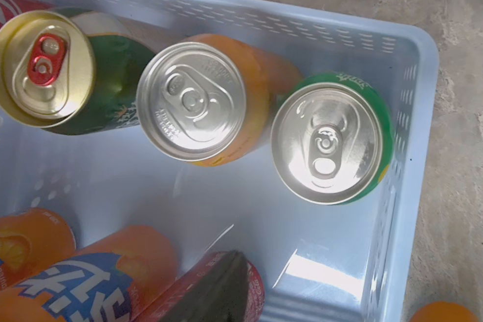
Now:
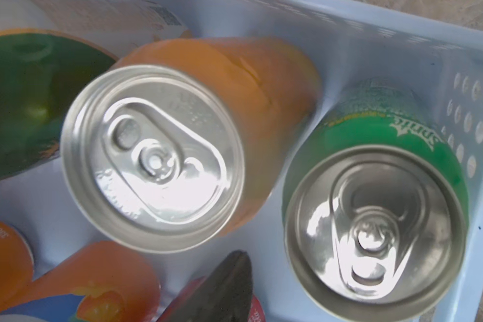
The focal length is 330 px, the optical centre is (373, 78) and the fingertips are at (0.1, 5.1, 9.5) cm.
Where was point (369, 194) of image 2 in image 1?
[323, 115]
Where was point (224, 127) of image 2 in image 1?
[234, 79]
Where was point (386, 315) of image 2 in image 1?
[338, 201]
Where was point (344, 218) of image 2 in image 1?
[308, 131]
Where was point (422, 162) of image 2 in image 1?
[354, 94]
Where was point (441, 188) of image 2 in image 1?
[368, 111]
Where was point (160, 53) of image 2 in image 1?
[197, 38]
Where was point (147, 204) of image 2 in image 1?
[184, 130]
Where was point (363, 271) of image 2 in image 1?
[322, 169]
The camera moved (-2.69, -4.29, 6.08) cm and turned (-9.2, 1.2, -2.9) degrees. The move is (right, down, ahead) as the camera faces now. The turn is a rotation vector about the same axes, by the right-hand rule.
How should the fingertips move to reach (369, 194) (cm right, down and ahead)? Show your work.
Same point in image 1: (323, 115)
Lens distortion: small
Corrected for the turn = (323, 115) rotated by (9.2, -1.2, 2.9) degrees = (316, 59)
Shift in y = 59 − 194 = -135 px
Pixels from centre = 59 − 78 = -19 px
Depth = (focal length × move down − pixels from centre × move ahead) ÷ shift = (330 × (-4.29) − (-19) × 6.08) ÷ (-135) = (-1415.7 − (-115.52)) ÷ (-135) = -1300.18 ÷ (-135) = 9.6 cm
Right of the camera ≈ -0.1 cm
Down from the camera ≈ 3.1 cm
Offset = (right, down, depth) − fingertips = (-0.1, 3.1, 9.6) − (0.1, 5.1, 9.5) = (-0.2, -2.0, 0.1) cm
Is that point where the fingertips would close? maybe
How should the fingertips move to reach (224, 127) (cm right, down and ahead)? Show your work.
Same point in image 1: (234, 79)
Lens distortion: small
Corrected for the turn = (234, 79) rotated by (9.2, -1.2, 2.9) degrees = (225, 18)
Shift in y = 18 − 127 = -109 px
Pixels from centre = 18 − 78 = -60 px
Depth = (focal length × move down − pixels from centre × move ahead) ÷ shift = (330 × (-4.29) − (-60) × 6.08) ÷ (-109) = (-1415.7 − (-364.8)) ÷ (-109) = -1050.9 ÷ (-109) = 9.6 cm
Right of the camera = (x − centre x) × depth ÷ focal length = (224 − 373) × 9.6 ÷ 330 = -4.3 cm
Down from the camera = (y − centre y) × depth ÷ focal length = (127 − 78) × 9.6 ÷ 330 = 1.4 cm
Offset = (right, down, depth) − fingertips = (-4.3, 1.4, 9.6) − (0.1, 5.1, 9.5) = (-4.4, -3.7, 0.1) cm
Is that point where the fingertips would close? no
